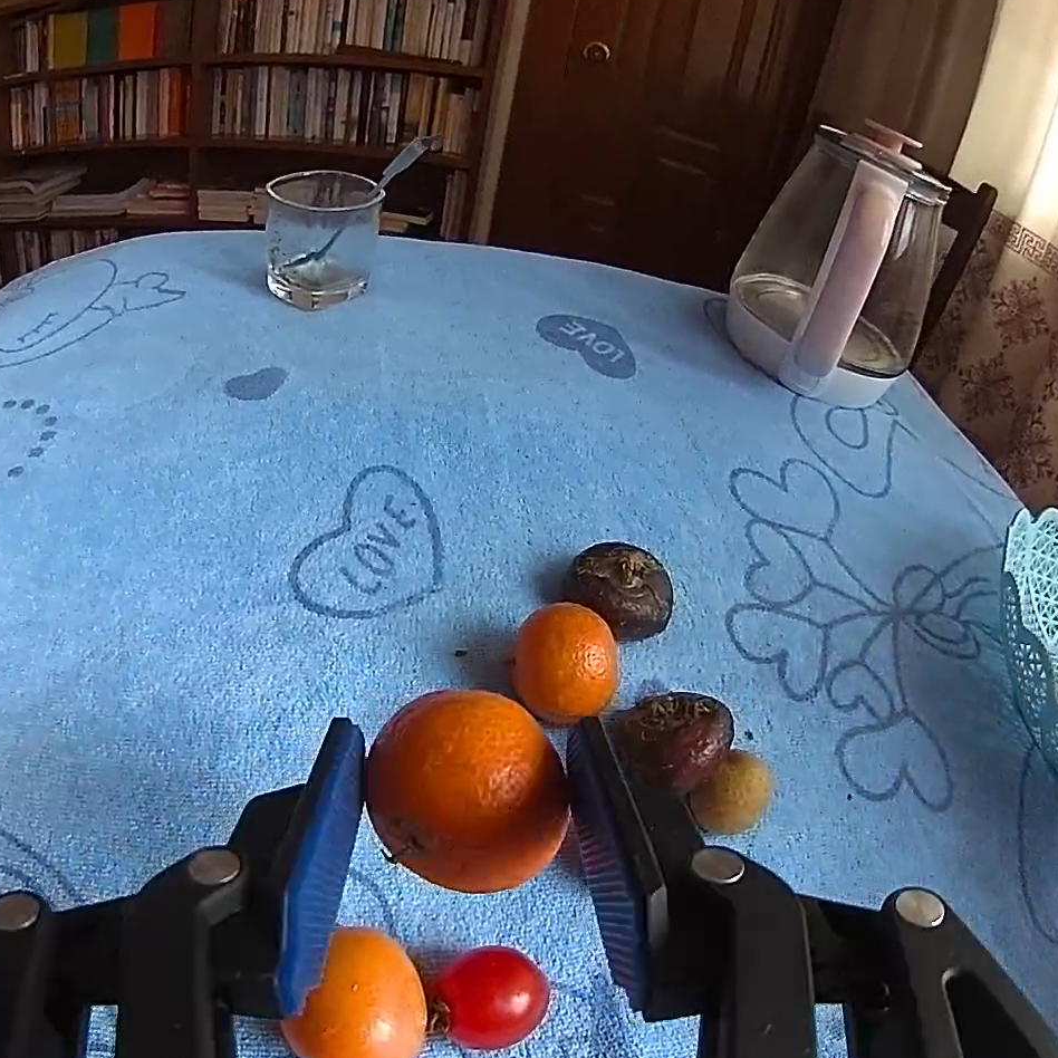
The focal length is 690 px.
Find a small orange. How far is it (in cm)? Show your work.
Position in the image: (568, 662)
Endpoints: (565, 603), (565, 723)
Span in the image = 723 - 603 = 120 px
Physical span ≈ 3.9 cm
Depth = focal length · physical span / span in the image = 690 · 3.9 / 120 = 22.4 cm
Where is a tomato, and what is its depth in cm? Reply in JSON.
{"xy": [487, 999], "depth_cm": 14.1}
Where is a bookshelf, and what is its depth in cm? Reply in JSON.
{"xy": [289, 77], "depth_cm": 149.9}
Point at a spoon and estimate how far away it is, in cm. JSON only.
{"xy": [406, 159], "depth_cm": 34.8}
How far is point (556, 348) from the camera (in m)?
0.413
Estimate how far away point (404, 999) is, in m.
0.134
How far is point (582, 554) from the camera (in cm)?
26.3
